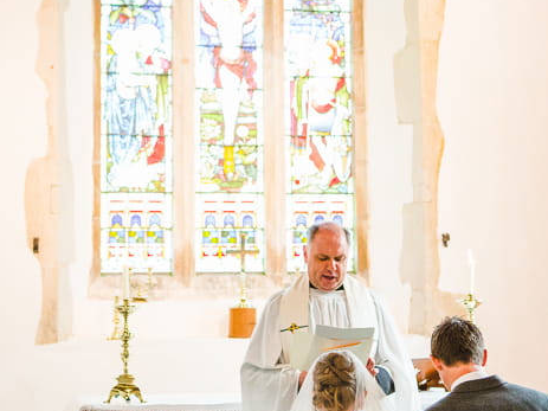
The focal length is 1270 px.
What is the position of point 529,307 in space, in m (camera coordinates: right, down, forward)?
(1.78, 0.71, 8.85)

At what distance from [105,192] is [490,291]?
279 cm

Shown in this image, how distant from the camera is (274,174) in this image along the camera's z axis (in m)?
9.24

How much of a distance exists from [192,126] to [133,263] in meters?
1.07

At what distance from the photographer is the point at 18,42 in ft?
27.9

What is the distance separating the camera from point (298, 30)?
945cm

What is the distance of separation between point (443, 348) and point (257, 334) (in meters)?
2.17

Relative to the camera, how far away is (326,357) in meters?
4.23

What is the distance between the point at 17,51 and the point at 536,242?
12.5 feet

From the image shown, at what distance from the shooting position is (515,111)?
8957mm

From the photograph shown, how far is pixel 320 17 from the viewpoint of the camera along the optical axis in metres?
9.47

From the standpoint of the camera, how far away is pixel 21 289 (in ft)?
27.4

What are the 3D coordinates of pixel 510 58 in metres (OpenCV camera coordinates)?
(1.68, -1.04, 8.97)

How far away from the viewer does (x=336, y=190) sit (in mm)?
9360

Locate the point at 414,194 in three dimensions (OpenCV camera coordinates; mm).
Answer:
(999, -76, 9021)

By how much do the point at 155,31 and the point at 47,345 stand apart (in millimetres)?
2430

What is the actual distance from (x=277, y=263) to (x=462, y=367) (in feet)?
16.7

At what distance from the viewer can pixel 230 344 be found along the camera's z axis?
8.59 metres
